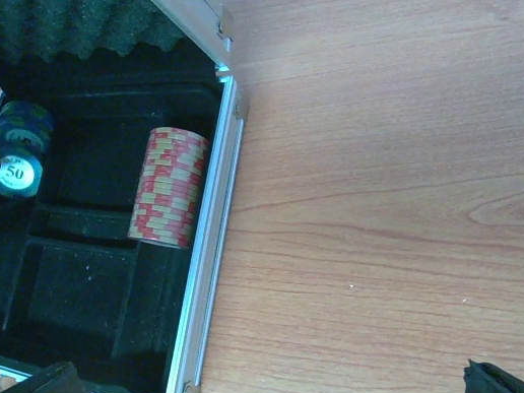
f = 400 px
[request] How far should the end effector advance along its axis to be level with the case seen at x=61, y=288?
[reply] Approx. 0.171 m.
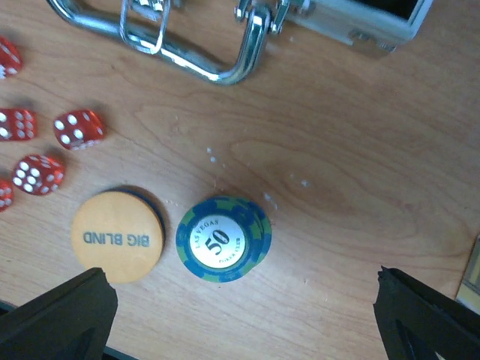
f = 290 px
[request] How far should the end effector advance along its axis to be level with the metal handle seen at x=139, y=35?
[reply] Approx. 0.072 m.
